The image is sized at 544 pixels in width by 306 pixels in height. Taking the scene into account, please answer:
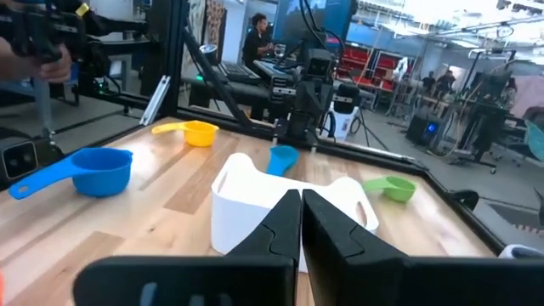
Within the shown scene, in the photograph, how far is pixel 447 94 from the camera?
451.0 cm

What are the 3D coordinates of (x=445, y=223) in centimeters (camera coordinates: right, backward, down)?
(33.5, -53.4, 13.4)

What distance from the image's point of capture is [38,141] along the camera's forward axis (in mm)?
387

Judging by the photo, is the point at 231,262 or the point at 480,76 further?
the point at 480,76

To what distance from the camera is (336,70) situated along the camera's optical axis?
59.1 centimetres

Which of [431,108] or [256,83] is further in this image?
[431,108]

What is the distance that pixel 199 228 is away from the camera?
0.363m

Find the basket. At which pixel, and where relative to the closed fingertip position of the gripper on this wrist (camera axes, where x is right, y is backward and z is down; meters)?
[246,217], offset (-0.042, -0.187, 0.048)

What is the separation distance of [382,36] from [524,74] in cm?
217.7

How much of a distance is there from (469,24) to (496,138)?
1.883 metres

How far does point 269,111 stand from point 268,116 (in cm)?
1.8

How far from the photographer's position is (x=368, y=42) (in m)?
4.693

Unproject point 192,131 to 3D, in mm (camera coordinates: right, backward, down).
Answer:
(-185, -600, -55)

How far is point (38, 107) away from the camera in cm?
209.0

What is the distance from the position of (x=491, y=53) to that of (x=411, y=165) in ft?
16.080

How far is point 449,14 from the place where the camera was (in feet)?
14.394

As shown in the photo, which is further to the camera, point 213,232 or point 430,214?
point 430,214

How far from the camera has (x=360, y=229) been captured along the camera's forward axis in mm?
70
